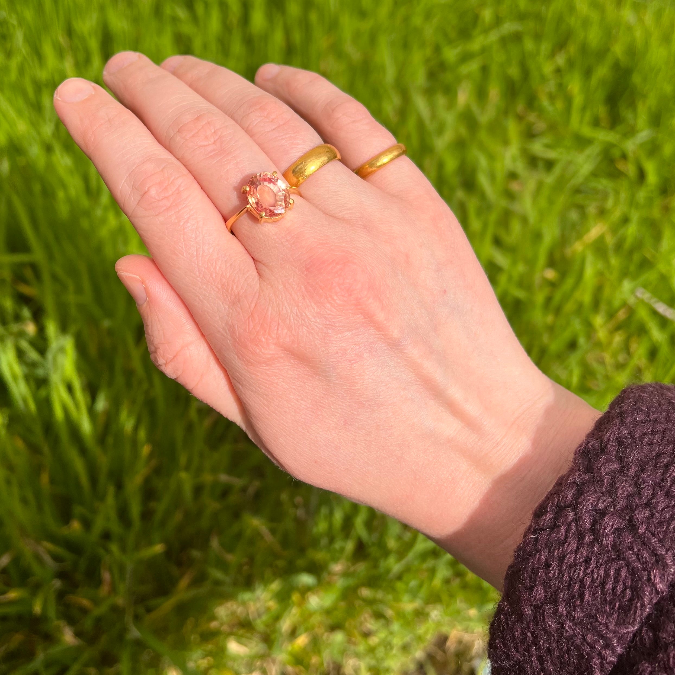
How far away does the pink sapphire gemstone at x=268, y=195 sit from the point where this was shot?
Approximately 24.7 centimetres.
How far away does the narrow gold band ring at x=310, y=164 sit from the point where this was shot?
Approximately 26.3 centimetres.
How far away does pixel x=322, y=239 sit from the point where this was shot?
Approximately 25.4 centimetres.
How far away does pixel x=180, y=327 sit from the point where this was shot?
Approximately 25.4 centimetres.
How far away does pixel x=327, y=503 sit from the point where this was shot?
Approximately 32.6 centimetres.
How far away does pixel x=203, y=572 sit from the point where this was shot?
Approximately 31.7 centimetres.
